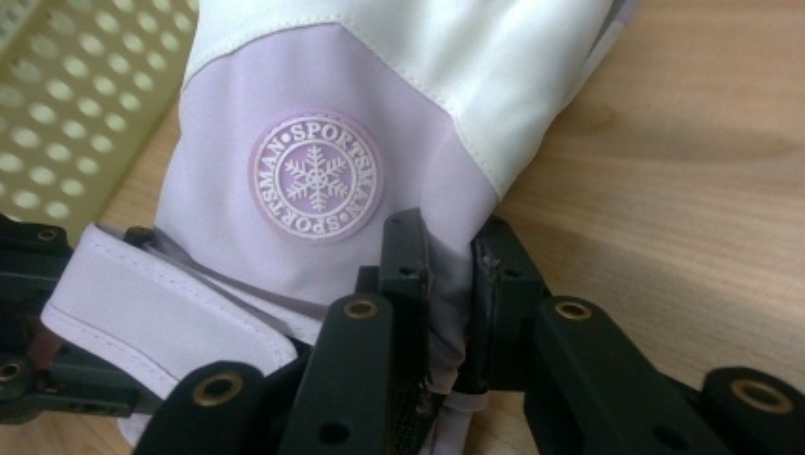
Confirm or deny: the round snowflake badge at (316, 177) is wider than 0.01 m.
yes

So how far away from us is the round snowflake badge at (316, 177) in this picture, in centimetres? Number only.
9.0

